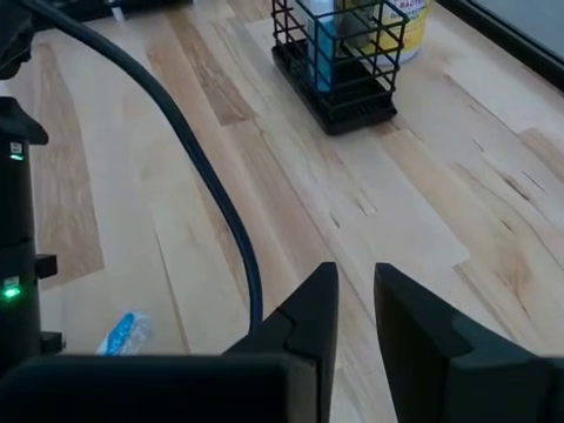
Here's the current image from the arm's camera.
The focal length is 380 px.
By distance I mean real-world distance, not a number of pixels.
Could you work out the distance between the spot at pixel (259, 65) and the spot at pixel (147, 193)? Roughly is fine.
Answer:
I'd say 21 centimeters.
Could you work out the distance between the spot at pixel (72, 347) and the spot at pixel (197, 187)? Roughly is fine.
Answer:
I'd say 15 centimeters.
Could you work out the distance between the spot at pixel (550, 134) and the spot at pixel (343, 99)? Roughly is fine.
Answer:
I'd say 21 centimeters.
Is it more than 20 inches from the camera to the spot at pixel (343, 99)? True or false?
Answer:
False.
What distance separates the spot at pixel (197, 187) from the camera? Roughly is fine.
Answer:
Estimated at 35 centimeters.
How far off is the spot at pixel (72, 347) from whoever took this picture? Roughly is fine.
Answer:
Looks like 27 centimeters.
